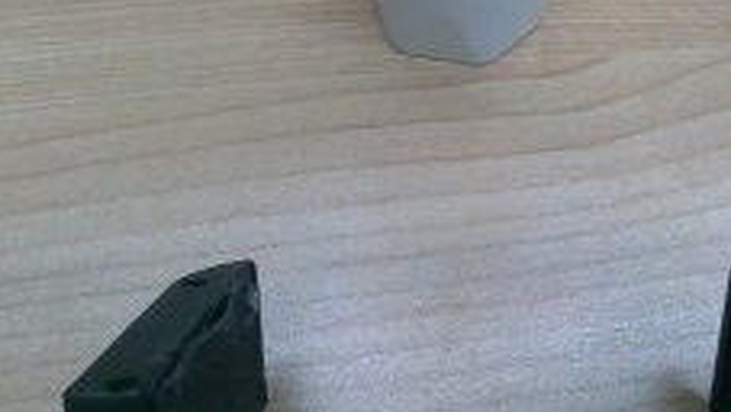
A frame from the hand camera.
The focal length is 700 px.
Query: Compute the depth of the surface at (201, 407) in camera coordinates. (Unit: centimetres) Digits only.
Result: 7.3
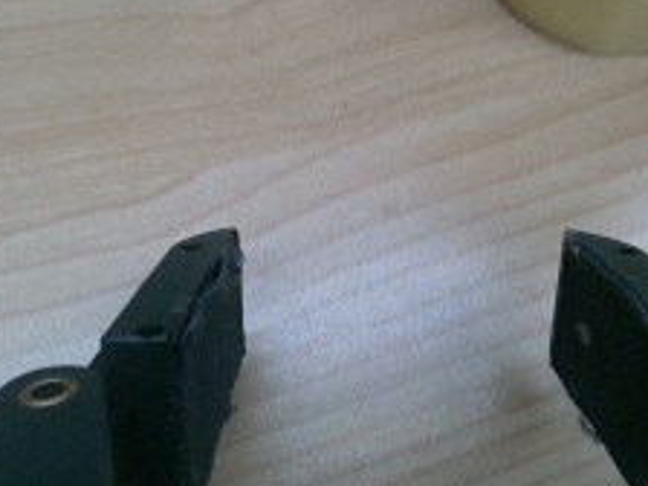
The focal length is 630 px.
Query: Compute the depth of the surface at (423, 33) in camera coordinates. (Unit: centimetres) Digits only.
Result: 15.8
